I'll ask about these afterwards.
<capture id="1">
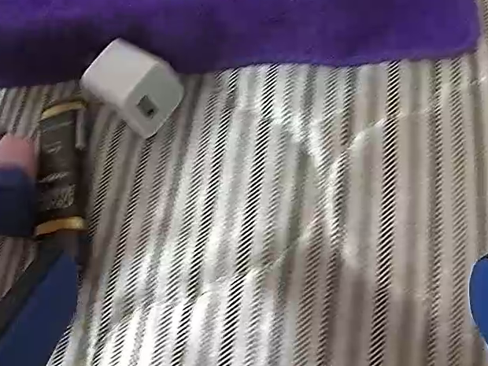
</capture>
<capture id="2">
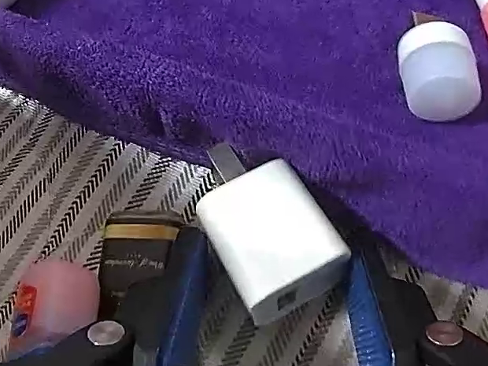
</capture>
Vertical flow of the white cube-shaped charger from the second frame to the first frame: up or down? up
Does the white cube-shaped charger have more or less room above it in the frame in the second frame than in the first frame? more
